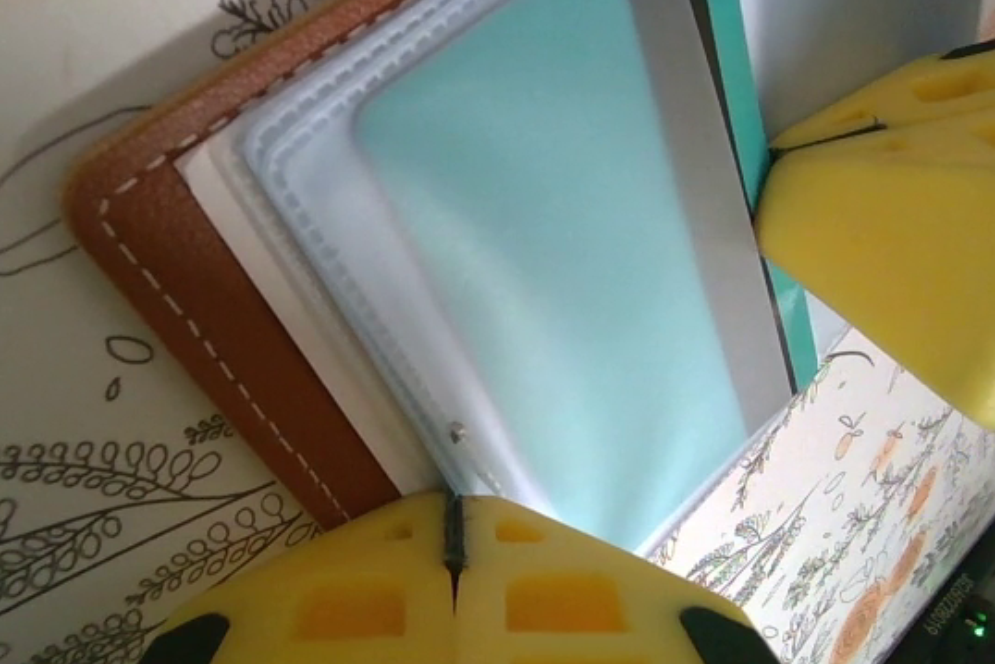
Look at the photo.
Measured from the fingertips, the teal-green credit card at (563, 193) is 4.6 cm away.
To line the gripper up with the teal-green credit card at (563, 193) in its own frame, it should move 1.2 cm to the right and 4.3 cm up.
